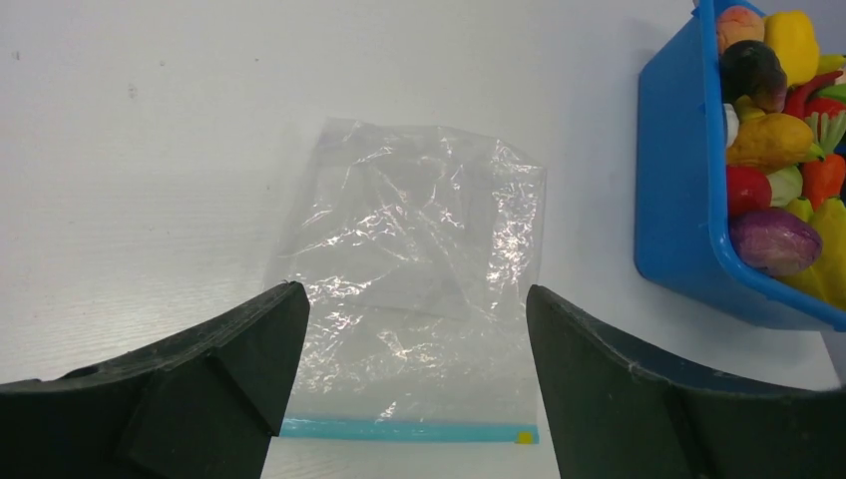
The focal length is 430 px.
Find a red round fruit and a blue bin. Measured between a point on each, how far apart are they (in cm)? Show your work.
Red round fruit: at (747, 184), depth ≈ 42.0 cm
Blue bin: at (685, 258), depth ≈ 43.4 cm
Gap in the image plane ≈ 9.1 cm
Depth gap = 43.4 − 42.0 = 1.4 cm
Straight-line distance = √(gap in the image plane² + depth gap²) = √(9.1² + 1.4²) = 9.2 cm
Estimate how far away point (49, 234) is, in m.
0.292
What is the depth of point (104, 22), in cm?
34.4
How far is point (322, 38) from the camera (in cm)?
42.3
